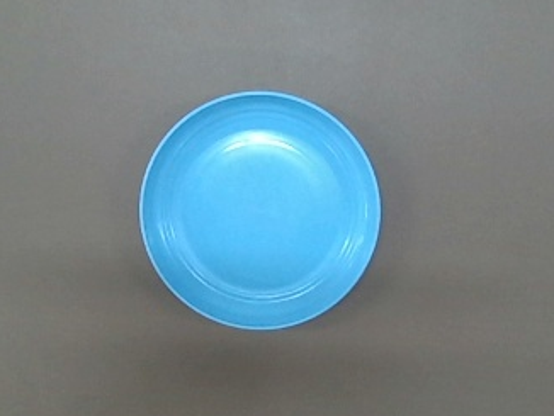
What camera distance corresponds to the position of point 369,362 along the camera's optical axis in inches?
22.88

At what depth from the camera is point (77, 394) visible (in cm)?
58.7

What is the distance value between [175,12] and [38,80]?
0.13 meters

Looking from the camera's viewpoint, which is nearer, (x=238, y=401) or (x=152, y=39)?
(x=152, y=39)

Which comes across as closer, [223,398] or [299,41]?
[299,41]

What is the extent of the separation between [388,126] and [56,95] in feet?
0.93

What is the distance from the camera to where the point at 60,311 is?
0.58m

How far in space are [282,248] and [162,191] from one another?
4.45 inches

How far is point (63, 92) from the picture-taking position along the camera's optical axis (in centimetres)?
55.6

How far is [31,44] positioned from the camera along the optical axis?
551 millimetres

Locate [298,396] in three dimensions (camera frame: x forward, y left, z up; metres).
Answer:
(0.585, -0.019, -0.168)

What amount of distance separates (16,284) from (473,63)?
1.434 ft

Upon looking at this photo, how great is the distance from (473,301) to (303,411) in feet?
0.58

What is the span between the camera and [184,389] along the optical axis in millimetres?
586

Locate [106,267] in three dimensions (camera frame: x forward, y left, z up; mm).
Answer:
(573, 150, -52)

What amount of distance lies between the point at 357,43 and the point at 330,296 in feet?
0.69

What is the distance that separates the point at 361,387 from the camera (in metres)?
0.58

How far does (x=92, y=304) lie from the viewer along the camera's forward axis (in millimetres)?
577

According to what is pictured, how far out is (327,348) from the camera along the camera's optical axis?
0.58 metres

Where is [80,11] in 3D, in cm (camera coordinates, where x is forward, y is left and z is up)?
(54.8, 16.5, 16.5)

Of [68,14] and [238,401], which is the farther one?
[238,401]
